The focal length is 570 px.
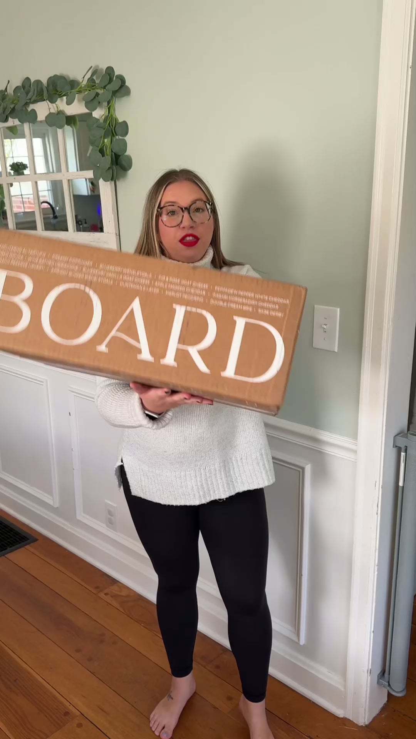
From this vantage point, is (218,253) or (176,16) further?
(176,16)

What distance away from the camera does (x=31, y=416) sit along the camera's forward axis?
2.39 meters

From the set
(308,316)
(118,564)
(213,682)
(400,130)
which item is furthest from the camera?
(118,564)

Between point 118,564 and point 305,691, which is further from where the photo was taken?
point 118,564

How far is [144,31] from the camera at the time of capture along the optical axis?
1.58 meters

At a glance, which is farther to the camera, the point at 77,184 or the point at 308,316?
the point at 77,184

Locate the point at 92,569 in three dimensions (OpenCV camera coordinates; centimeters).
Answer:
(-45, 78, 221)

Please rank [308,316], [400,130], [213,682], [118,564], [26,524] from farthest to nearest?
[26,524]
[118,564]
[213,682]
[308,316]
[400,130]

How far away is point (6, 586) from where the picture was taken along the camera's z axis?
2117mm

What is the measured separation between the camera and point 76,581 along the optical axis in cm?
215

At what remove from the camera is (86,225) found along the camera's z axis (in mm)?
1935

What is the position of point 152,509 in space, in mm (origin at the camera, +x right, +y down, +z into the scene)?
(-127, 322, 1316)

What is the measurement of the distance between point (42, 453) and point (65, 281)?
1.64 metres

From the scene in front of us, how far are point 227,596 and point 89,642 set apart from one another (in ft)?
2.44

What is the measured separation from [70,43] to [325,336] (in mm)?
1256

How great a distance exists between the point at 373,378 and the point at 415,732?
97cm

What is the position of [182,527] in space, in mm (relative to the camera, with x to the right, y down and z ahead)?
(-58, 364, 1316)

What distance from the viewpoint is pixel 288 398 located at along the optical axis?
4.96 ft

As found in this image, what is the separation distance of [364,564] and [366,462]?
0.90 ft

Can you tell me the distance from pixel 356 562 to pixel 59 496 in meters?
1.35

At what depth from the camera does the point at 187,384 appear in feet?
2.77

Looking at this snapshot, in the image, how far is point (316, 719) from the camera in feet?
5.08

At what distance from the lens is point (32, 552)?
234 centimetres
